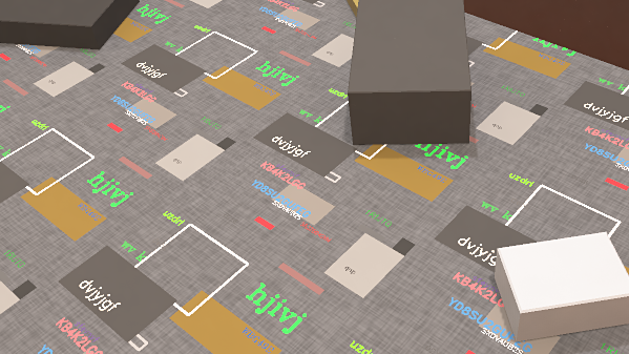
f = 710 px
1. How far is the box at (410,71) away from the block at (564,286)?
0.214 meters.
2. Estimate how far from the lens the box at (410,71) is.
0.551 meters.
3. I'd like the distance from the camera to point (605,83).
0.600 meters.
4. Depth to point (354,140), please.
0.575 meters.
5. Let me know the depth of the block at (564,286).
0.417 meters.
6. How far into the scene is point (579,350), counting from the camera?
0.421 meters.
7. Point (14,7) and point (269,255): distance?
0.431 meters.
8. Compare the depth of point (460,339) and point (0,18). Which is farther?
Point (0,18).
